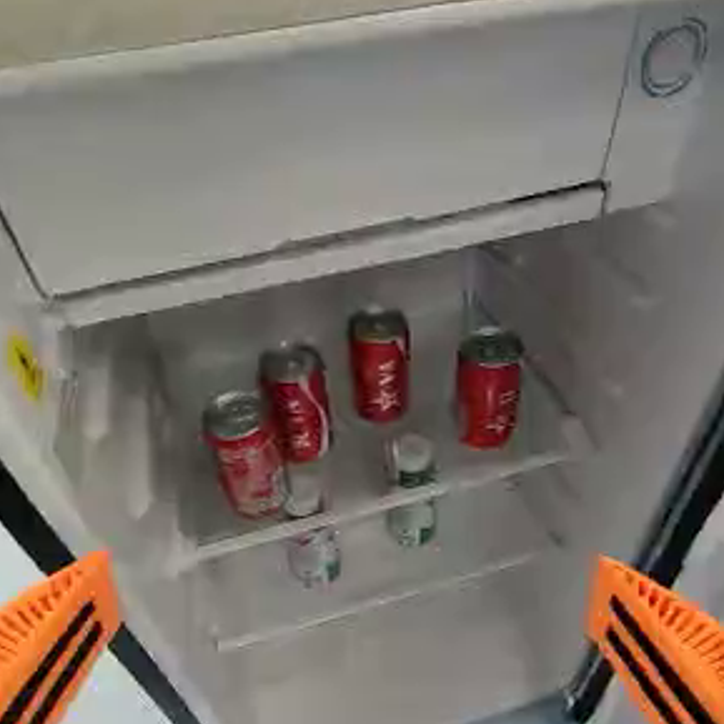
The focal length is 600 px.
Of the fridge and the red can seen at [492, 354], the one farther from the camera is the red can.
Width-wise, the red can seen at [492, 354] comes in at 5.3 cm.
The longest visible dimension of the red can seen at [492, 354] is 10.8 cm.
